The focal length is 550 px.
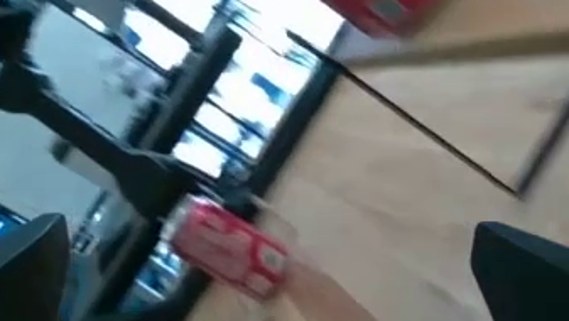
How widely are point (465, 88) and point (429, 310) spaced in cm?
20.4

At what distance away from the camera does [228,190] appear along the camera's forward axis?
793 millimetres

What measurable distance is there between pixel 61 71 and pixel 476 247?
10.786ft

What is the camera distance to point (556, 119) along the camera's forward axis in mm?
368

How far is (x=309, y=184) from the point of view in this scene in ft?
2.135

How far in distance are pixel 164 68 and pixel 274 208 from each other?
8.843ft

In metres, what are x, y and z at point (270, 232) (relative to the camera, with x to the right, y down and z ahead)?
(-0.018, 0.087, 0.672)

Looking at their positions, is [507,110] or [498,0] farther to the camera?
[507,110]

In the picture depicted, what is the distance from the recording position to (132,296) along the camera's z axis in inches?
45.04

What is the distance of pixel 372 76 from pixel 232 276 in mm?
292

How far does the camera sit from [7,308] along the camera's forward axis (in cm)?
7.8

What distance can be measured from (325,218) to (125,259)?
2.247 ft

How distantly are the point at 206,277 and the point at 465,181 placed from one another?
0.475 metres

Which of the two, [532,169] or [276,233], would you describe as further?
[276,233]

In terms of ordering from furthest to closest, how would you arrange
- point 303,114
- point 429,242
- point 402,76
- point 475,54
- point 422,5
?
point 303,114 > point 402,76 > point 429,242 > point 422,5 > point 475,54

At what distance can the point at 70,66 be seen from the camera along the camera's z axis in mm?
3086

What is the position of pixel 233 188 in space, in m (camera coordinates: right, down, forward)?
(-0.074, 0.040, 0.789)

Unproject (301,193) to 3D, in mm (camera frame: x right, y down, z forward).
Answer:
(19, 39, 663)

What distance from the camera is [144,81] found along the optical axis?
3.209 m

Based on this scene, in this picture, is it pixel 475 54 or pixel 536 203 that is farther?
pixel 536 203

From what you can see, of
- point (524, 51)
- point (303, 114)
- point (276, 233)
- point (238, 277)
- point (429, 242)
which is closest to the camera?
point (524, 51)

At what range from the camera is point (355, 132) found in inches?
24.65

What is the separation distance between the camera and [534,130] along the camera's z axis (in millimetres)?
378
